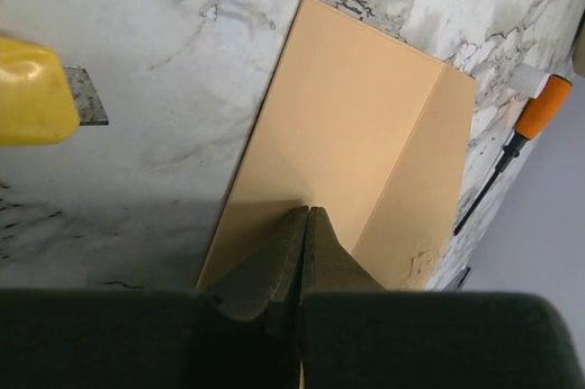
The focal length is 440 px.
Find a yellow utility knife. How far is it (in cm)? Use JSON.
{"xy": [24, 99], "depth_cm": 5.6}
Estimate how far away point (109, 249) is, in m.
0.091
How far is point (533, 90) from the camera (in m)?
0.311
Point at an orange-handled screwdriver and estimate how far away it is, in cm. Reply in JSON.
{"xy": [541, 109], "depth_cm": 42.0}
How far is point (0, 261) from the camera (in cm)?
7.3
